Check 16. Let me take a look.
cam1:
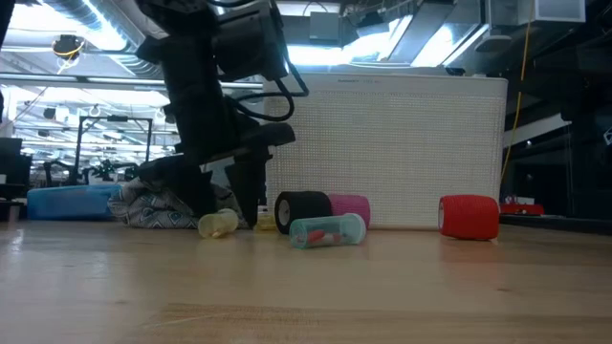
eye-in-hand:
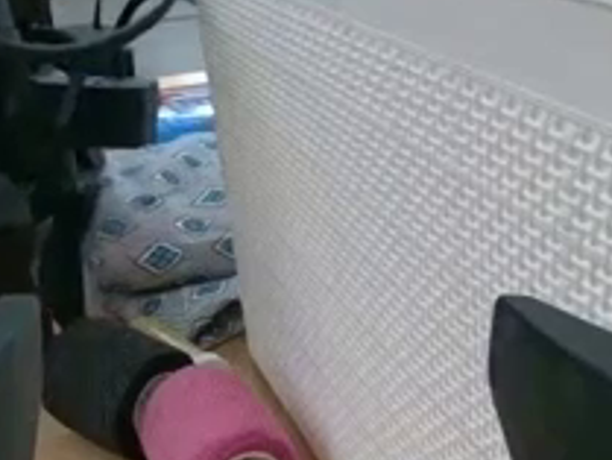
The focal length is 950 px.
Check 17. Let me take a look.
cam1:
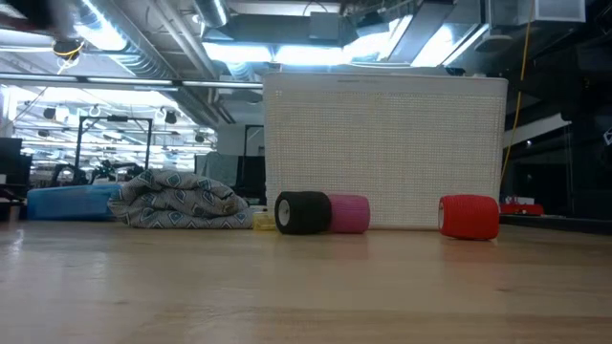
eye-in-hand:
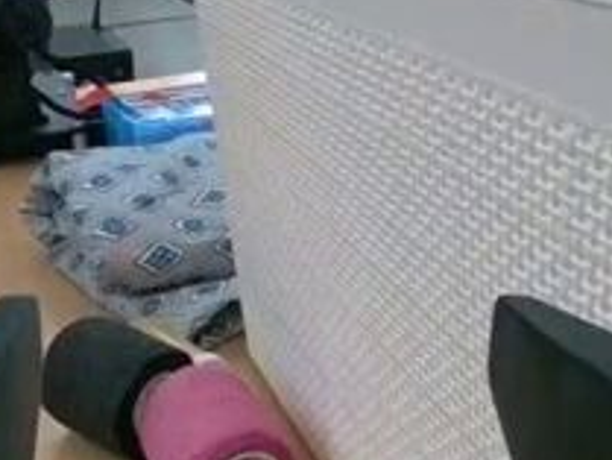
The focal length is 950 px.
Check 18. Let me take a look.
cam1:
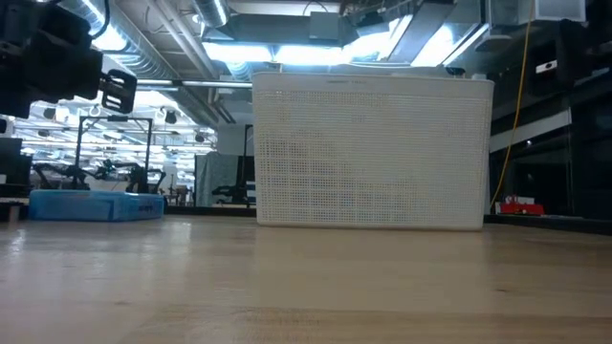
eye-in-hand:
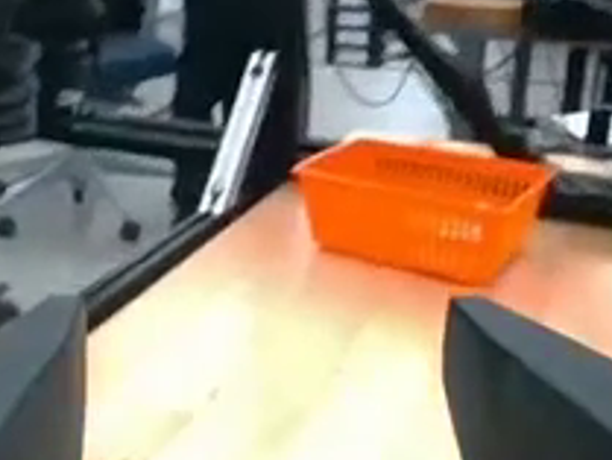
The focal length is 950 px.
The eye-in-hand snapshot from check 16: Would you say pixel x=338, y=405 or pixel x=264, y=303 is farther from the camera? pixel x=264, y=303
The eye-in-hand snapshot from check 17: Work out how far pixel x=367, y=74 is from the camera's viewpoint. about 25.4 cm
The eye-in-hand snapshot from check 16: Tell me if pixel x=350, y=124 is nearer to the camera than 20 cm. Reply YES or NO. NO
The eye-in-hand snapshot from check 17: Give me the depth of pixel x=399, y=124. about 24.2 cm
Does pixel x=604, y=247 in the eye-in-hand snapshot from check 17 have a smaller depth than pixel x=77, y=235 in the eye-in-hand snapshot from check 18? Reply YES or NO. YES
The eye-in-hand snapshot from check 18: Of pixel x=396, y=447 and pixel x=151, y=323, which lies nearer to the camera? pixel x=396, y=447
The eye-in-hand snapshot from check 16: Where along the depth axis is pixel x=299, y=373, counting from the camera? about 38.7 cm
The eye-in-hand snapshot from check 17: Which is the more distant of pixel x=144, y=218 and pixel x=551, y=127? pixel x=144, y=218
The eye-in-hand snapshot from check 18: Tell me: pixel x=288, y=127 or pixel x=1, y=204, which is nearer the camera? pixel x=288, y=127
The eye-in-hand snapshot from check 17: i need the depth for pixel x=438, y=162 about 22.9 cm
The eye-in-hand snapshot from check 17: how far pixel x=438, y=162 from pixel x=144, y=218 about 30.0 cm
